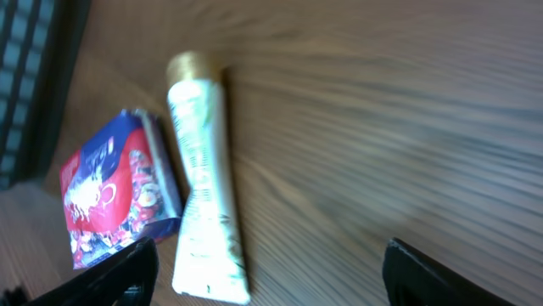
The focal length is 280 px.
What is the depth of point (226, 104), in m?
0.271
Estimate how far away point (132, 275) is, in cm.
7.9
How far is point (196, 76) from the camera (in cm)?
23.5
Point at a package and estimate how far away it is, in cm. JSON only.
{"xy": [121, 200], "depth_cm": 24.4}
